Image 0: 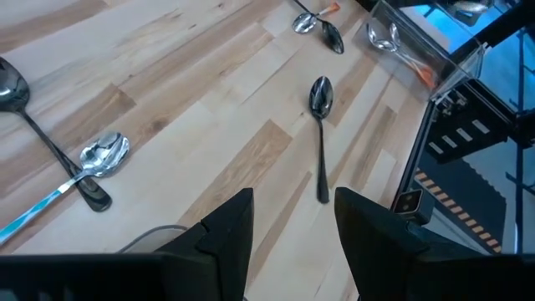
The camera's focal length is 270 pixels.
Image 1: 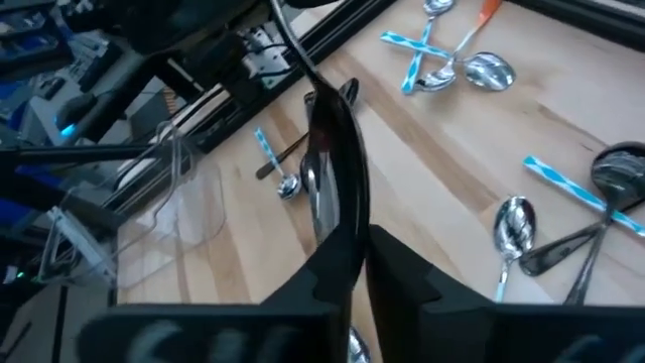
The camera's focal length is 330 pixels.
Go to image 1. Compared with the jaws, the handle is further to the right in the image.
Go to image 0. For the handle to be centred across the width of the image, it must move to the right.
